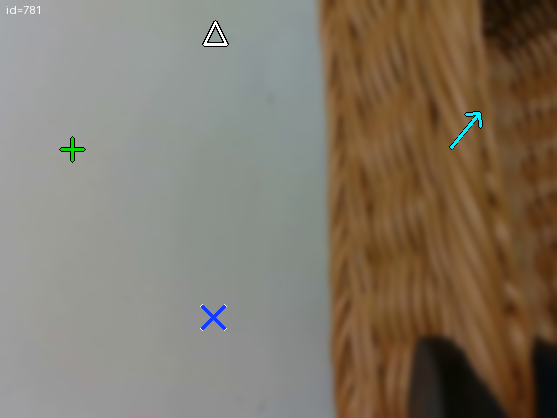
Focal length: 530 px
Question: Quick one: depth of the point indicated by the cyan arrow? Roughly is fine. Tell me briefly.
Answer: Somewhere near 127mm.

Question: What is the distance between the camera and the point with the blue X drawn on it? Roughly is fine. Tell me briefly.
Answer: Its depth is about 290mm.

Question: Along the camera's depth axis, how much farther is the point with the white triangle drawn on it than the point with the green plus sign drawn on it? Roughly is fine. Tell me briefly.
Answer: It's 65mm deeper.

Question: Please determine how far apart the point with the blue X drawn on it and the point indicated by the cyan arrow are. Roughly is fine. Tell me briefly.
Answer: Around 199mm.

